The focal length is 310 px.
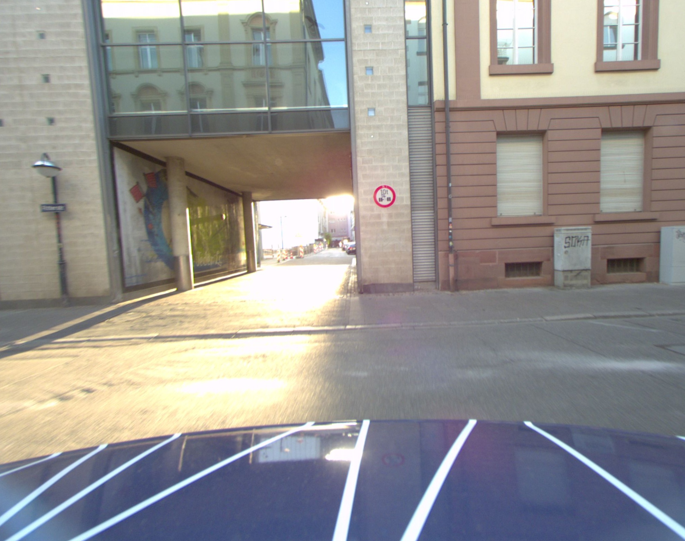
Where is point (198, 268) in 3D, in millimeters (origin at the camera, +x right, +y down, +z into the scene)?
(-5516, -85, 12783)

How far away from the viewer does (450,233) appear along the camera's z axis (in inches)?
296

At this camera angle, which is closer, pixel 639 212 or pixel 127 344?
pixel 127 344

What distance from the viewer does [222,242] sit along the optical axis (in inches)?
596

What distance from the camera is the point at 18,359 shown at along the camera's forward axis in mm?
5655

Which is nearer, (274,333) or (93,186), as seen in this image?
(274,333)

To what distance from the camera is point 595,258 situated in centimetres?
755

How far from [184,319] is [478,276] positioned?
716 cm

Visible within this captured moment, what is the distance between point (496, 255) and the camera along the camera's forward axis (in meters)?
7.73

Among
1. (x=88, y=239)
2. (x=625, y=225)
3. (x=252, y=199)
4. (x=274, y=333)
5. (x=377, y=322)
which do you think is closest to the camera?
(x=274, y=333)

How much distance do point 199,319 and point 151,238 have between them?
4.31 meters

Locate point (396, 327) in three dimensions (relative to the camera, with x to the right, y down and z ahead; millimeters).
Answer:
(1085, 1109, 6132)

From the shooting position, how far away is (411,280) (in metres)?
7.96

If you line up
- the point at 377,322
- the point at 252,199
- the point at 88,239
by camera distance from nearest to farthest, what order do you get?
the point at 377,322, the point at 88,239, the point at 252,199

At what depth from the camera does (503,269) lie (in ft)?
25.4

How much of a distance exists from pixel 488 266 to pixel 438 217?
1.81 metres

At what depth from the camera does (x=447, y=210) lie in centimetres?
770

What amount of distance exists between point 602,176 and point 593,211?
0.92m

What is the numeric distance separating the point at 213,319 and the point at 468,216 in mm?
6487

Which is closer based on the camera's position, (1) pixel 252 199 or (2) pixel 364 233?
(2) pixel 364 233

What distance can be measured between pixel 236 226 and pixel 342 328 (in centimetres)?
1253

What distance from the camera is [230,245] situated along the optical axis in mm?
15958

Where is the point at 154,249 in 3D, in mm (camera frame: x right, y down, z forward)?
(-5700, -656, 10175)
